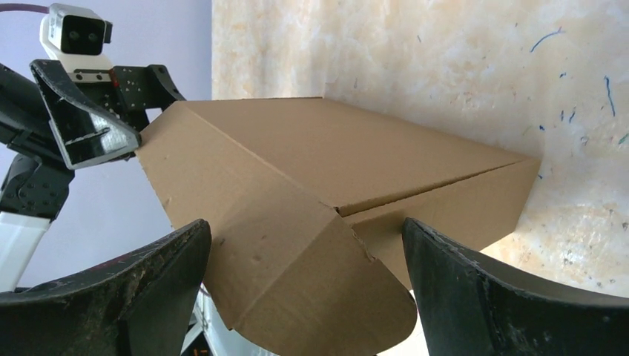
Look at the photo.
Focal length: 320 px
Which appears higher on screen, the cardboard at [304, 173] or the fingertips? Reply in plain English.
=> The cardboard at [304, 173] is higher in the image.
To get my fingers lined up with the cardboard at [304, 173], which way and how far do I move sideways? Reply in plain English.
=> About 0.1 cm to the left.
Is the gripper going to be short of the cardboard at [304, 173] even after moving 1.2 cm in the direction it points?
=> yes
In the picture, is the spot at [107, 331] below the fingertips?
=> Yes.
